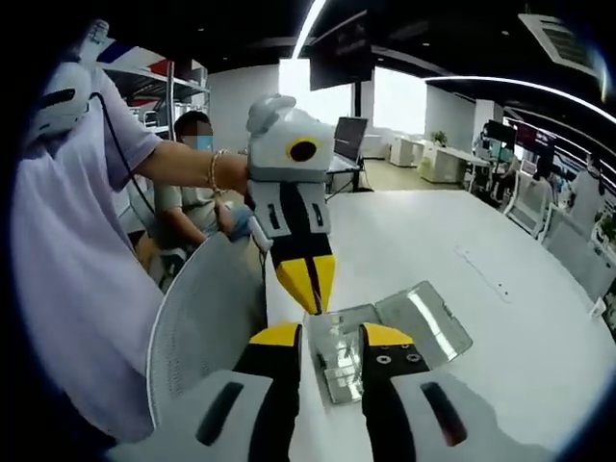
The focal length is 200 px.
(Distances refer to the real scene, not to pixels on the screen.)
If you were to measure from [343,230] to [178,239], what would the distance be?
876mm

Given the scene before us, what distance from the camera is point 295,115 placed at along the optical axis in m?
0.15

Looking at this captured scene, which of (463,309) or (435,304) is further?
(463,309)

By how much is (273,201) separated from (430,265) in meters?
0.48

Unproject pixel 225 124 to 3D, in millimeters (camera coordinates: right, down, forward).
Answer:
(-2300, -2593, 3878)

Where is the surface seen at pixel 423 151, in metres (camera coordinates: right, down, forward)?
(2.332, -1.942, 4.065)

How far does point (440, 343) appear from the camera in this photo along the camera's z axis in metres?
0.25

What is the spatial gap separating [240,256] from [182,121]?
2.983 ft

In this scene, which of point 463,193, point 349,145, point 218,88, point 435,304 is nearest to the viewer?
point 435,304

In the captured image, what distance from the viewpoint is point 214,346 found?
24.4cm

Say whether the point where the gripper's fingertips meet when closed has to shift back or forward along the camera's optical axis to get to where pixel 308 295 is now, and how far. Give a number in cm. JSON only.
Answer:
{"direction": "forward", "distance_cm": 2.8}

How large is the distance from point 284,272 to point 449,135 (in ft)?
21.72

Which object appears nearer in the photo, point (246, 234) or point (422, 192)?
point (422, 192)

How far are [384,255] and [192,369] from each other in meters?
0.51

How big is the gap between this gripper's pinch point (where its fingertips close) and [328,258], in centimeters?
6.1

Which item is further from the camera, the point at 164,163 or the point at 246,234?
the point at 246,234

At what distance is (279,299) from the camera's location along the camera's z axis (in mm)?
412

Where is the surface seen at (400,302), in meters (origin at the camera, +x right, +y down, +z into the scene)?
(0.143, 0.126, 0.341)

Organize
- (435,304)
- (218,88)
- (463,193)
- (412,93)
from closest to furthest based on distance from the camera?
(435,304)
(463,193)
(218,88)
(412,93)

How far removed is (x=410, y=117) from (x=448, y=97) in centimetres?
168.1

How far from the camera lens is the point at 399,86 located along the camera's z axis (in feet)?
12.94

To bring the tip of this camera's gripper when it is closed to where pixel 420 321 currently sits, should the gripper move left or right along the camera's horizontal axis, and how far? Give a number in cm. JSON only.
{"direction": "right", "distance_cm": 15.4}

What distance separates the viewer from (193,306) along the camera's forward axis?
251 mm

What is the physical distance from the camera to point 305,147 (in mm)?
161

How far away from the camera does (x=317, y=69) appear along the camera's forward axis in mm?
888

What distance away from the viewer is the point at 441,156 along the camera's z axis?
3.39 meters

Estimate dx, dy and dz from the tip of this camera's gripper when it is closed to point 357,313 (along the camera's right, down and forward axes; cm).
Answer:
(5.0, 8.6, 21.5)
